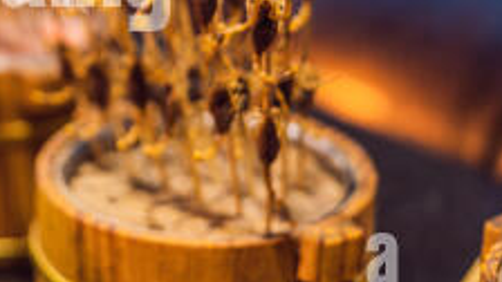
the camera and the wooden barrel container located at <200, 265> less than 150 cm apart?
yes
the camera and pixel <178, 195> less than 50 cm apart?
no
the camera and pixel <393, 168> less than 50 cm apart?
no
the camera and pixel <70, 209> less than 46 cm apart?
no
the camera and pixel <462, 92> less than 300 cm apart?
yes
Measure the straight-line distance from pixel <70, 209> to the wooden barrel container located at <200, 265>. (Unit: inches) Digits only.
3.1
